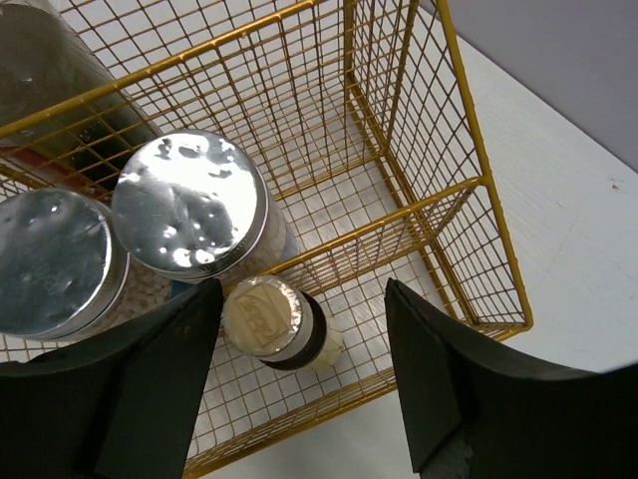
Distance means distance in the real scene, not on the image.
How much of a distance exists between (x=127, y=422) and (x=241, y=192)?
0.088 m

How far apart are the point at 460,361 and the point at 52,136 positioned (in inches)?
6.44

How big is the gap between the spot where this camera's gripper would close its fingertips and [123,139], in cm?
11.6

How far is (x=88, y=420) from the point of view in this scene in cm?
6.6

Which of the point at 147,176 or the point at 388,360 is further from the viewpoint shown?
the point at 388,360

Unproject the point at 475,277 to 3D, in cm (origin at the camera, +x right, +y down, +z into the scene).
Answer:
(12.4, 2.6, 31.1)

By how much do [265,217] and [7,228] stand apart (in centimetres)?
9.8

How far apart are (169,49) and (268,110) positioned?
0.394ft

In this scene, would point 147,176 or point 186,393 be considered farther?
point 147,176

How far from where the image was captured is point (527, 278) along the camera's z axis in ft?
1.018

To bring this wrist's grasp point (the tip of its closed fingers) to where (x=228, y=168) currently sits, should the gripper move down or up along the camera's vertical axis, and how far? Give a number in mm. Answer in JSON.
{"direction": "up", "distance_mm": 46}

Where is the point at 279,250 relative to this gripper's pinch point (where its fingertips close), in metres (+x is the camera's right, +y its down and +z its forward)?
(-0.013, -0.014, 0.043)

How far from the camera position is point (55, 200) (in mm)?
148

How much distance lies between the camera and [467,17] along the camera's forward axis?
0.340 m

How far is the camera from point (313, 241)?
32.6cm

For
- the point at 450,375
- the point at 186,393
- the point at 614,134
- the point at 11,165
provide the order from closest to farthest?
the point at 450,375
the point at 186,393
the point at 11,165
the point at 614,134

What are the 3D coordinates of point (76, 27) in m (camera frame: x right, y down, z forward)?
(-0.244, -0.219, 0.388)

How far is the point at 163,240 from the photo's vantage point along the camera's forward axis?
14.3cm

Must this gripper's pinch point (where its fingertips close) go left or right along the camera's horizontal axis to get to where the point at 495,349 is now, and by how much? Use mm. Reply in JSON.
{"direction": "right", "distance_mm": 44}

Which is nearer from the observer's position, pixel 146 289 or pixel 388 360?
pixel 146 289

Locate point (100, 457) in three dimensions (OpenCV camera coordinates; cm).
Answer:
(-4.0, 3.9, 7.1)

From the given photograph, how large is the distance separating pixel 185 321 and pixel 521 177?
31.1 cm

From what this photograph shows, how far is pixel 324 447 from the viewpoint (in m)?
0.295

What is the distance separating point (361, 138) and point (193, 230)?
0.232 m

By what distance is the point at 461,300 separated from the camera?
0.893 ft

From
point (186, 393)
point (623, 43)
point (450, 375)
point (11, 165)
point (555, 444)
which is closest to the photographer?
point (555, 444)

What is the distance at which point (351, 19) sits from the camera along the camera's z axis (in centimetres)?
25.9
